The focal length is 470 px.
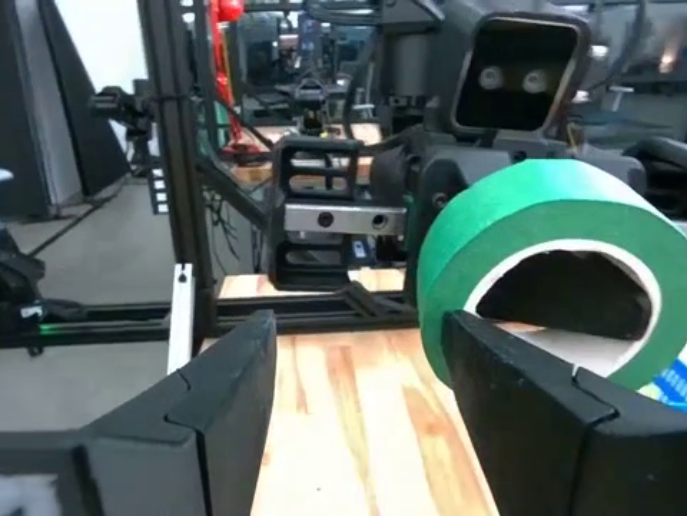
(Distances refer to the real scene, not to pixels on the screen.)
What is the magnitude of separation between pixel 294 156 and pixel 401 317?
0.474 meters

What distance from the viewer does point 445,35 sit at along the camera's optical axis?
0.669 ft

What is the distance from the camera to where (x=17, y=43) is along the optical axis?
9.612ft

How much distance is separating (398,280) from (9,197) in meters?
3.526

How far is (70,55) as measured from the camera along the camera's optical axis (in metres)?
3.391

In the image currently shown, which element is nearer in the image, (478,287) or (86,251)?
(478,287)

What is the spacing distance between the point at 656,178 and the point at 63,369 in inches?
83.36

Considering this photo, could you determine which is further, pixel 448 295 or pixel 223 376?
pixel 448 295

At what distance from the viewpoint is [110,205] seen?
11.795 feet

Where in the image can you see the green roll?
(560,258)

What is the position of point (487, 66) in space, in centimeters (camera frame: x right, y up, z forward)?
(5.3, 7.1, 17.5)

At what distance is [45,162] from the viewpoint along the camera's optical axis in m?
3.232

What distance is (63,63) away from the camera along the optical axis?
11.004 ft

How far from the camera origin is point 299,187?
0.544 feet

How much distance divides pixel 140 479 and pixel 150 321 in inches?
23.99

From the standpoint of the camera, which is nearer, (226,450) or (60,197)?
(226,450)

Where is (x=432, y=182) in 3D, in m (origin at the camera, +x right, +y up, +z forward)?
(0.029, 0.024, 0.152)

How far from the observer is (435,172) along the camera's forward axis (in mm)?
151
